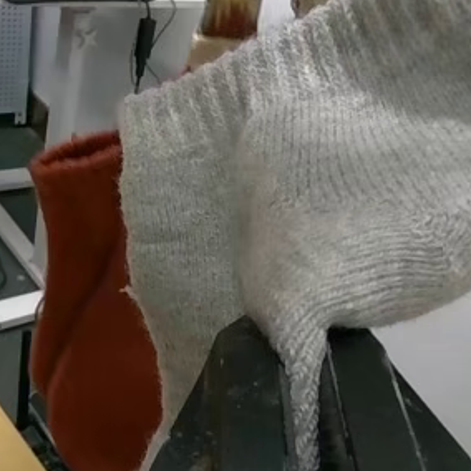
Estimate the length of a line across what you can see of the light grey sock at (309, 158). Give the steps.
Physical span ≈ 5.2 cm
Edges: (201, 68), (468, 291)
Span in pixels = √((468 − 201)² + (291 − 68)²) = 348 px
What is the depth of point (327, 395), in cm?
7.0
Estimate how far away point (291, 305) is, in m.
0.076
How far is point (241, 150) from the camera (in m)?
0.096
